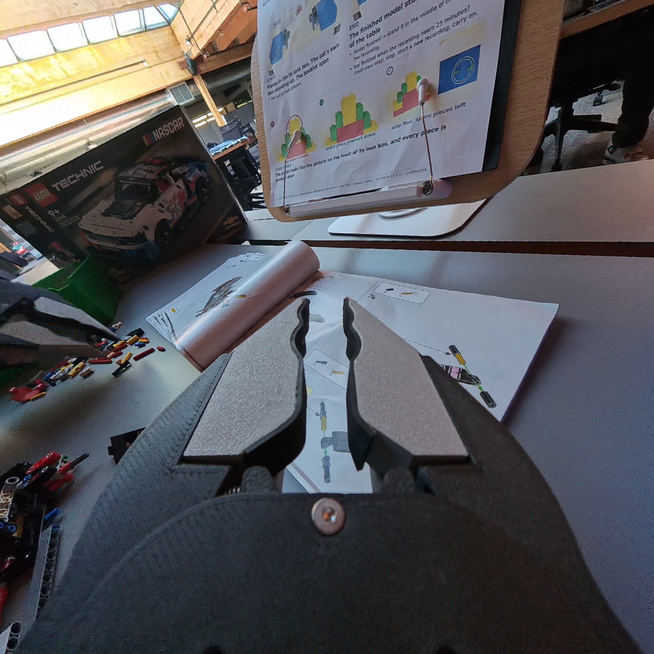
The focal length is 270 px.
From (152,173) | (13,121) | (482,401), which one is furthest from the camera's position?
(13,121)

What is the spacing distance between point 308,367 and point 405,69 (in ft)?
0.939

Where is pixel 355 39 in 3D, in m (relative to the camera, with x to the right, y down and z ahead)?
(0.029, -0.287, 0.274)

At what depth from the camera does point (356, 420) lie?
0.236 ft

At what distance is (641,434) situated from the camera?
5.09 inches

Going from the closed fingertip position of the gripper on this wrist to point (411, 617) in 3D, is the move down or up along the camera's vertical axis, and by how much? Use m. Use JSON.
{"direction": "down", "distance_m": 0.055}

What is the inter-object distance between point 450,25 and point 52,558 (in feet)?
1.668

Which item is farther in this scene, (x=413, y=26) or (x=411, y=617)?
(x=413, y=26)

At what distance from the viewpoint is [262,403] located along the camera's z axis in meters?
0.076

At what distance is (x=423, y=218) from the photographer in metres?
0.365

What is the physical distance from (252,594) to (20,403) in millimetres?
606

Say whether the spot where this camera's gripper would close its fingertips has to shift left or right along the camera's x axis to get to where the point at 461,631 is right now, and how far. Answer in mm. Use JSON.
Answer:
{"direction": "right", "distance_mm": 19}

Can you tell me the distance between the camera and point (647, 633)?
9.2 cm

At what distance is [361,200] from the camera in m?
0.293

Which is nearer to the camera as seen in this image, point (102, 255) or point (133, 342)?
point (133, 342)

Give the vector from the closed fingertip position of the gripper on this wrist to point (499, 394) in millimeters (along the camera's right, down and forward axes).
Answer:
(104, 55, 12)

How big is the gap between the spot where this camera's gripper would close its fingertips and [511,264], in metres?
0.194

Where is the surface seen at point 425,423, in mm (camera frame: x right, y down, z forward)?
(26, 25, 71)

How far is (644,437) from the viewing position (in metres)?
0.128

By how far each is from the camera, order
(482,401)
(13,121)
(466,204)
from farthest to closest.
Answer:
(13,121) > (466,204) > (482,401)

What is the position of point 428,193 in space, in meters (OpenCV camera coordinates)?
(0.093, -0.122, 0.251)

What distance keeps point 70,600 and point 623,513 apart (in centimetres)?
18.1

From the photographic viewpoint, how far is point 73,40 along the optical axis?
16.213 ft

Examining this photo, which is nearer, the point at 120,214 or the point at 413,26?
the point at 413,26

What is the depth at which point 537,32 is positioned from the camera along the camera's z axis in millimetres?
195

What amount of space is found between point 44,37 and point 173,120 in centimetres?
750.5

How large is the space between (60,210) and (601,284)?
0.921 m
